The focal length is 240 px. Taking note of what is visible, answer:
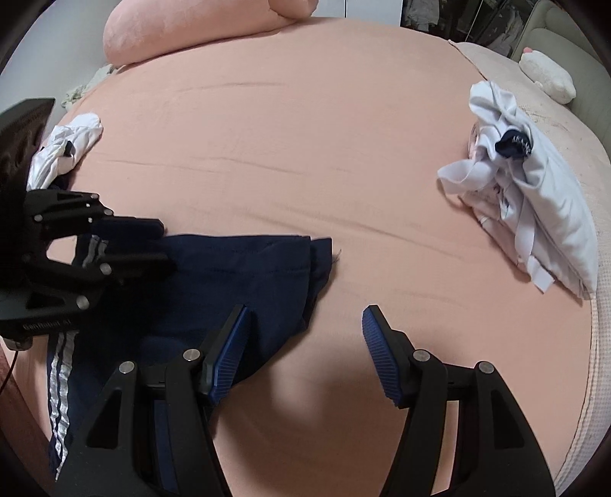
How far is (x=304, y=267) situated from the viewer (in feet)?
0.429

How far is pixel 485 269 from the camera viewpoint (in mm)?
139

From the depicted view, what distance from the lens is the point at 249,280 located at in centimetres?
13.3

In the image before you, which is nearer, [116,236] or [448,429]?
[448,429]

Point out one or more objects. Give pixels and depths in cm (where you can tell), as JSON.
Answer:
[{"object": "small white soft toy", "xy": [546, 77]}, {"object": "big pink pillow", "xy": [183, 27]}, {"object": "bed", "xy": [267, 145], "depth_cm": 19.1}]

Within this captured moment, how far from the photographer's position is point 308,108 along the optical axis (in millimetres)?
219

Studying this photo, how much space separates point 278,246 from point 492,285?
158 millimetres

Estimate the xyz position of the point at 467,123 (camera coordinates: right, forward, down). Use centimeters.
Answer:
(21.4, 22.1, -17.3)

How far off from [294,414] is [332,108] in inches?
10.70

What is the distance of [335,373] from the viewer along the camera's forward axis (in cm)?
11.7

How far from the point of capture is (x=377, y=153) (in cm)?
18.6

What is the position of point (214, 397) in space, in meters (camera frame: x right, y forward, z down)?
(-0.030, 0.061, 0.046)

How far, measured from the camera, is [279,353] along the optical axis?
4.81 inches

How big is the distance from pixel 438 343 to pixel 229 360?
0.389 ft

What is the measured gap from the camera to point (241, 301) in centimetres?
12.9

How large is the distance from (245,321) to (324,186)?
0.368 feet

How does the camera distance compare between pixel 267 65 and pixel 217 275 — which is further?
pixel 267 65

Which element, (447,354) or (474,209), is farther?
(474,209)
